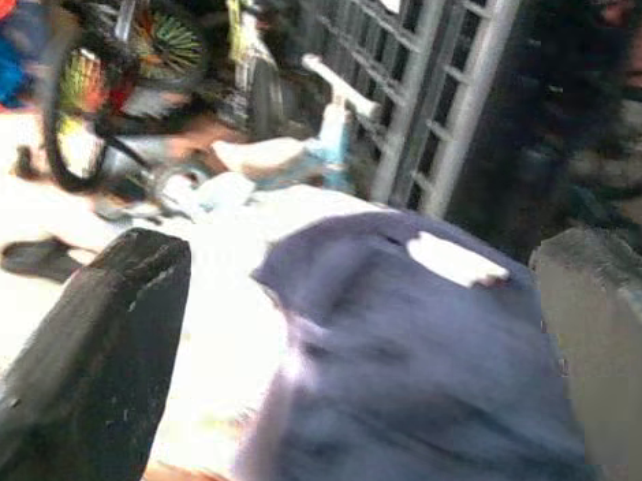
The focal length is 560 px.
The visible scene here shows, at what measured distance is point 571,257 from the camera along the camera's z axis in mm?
90

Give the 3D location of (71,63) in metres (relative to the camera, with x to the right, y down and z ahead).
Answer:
(-0.595, -0.423, 1.303)

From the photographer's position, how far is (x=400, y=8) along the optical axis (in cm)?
131.5

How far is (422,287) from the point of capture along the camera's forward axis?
289 millimetres

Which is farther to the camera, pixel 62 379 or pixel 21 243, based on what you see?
pixel 21 243

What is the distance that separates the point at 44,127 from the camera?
1.26 meters

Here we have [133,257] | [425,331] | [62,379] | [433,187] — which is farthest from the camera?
[433,187]

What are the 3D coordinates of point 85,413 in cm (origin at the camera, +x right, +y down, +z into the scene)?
(-2.6, 1.9, 6.3)

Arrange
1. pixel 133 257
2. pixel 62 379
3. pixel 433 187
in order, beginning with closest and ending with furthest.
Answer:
pixel 62 379 < pixel 133 257 < pixel 433 187

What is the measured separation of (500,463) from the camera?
0.24 meters

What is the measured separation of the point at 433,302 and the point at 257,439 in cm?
10.8

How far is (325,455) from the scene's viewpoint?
0.25 m

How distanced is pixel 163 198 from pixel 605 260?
1411 millimetres

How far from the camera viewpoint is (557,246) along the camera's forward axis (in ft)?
0.32

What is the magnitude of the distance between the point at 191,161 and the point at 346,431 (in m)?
1.26

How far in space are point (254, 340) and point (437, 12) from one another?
1.03m

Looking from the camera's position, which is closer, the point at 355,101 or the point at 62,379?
the point at 62,379

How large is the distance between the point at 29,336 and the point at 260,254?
0.932 ft

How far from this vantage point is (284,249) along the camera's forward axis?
1.088 feet

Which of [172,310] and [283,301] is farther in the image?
[283,301]

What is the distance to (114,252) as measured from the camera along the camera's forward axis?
0.09 m

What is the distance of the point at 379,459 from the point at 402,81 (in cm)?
121.4

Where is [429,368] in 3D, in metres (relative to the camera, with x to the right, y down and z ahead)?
(0.050, 0.058, 0.256)
